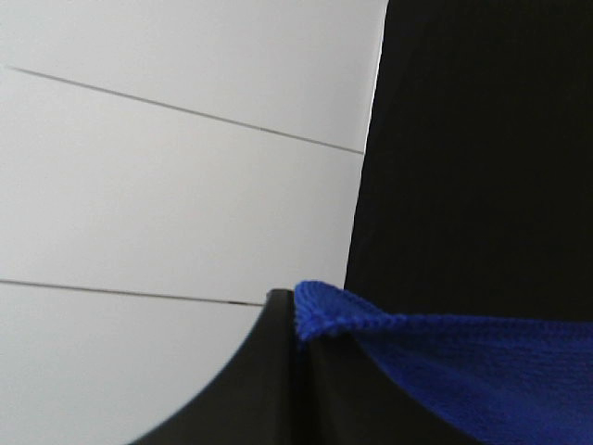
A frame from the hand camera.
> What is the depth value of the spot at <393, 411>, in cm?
approx. 6.7 centimeters
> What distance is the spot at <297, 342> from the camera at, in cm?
approx. 9.7 centimeters
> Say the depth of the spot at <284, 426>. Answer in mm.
approx. 63 millimeters
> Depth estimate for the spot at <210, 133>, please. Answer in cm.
approx. 69.2 centimeters
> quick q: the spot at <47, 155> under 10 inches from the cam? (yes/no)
no
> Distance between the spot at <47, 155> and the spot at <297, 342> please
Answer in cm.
approx. 63.0 centimeters
